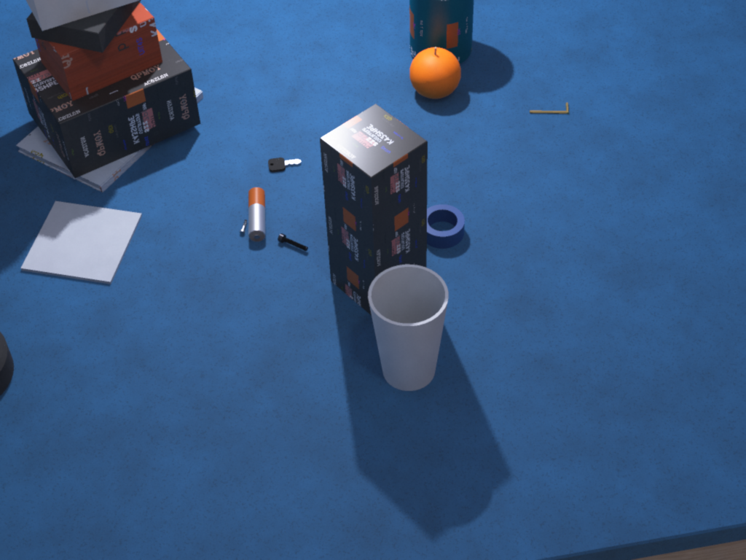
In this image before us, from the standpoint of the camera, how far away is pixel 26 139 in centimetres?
149.2

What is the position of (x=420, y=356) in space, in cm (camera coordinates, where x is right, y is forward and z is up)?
(4.5, 121.1, -7.1)

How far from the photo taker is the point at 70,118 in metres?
1.389

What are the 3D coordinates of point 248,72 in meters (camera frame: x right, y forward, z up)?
(-0.151, 1.574, 0.252)

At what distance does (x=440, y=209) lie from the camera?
1.390 meters

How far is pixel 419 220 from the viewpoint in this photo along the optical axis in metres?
1.263

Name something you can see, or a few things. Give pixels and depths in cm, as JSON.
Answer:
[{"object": "tile", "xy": [82, 242], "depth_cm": 139.3}]

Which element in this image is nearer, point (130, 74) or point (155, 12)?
point (130, 74)

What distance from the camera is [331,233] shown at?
1289 millimetres

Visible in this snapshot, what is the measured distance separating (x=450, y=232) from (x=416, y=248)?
8.9 centimetres

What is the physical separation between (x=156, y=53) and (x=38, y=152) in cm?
18.2

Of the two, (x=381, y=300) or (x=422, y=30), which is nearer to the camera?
(x=381, y=300)

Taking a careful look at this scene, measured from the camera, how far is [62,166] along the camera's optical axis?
146.1 centimetres

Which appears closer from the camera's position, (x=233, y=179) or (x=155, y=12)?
(x=233, y=179)

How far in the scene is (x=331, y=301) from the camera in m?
1.335

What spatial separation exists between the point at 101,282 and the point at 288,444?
290 mm

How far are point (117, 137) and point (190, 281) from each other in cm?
20.3

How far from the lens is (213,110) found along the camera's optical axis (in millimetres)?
1531
